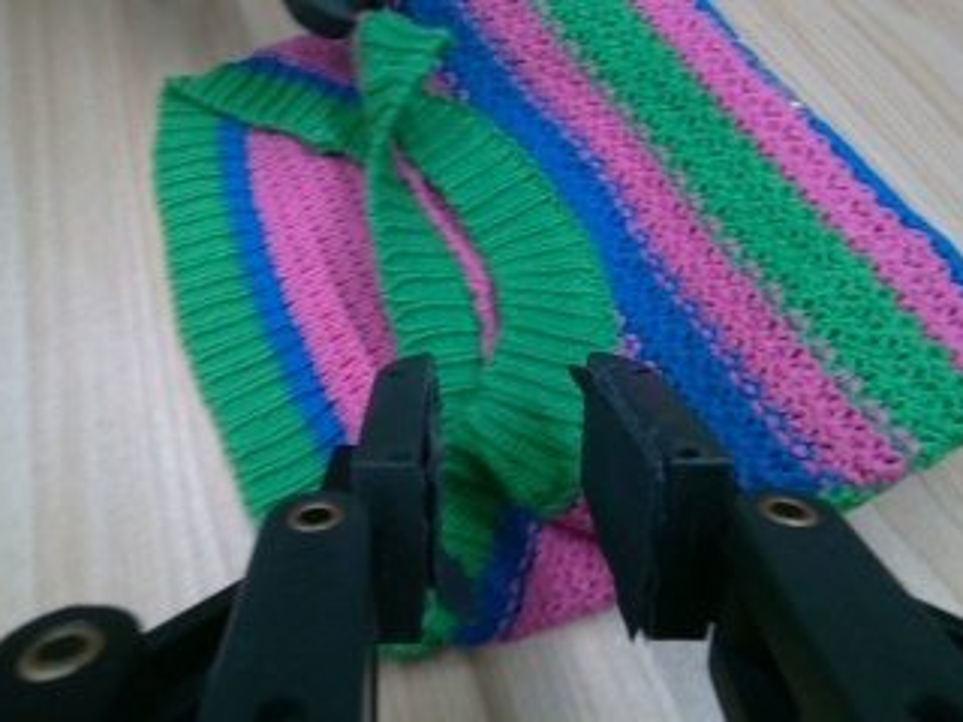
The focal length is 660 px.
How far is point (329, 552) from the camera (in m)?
0.06
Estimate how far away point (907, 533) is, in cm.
13.1
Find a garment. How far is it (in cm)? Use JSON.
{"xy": [507, 188], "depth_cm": 14.1}
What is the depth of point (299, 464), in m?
0.12
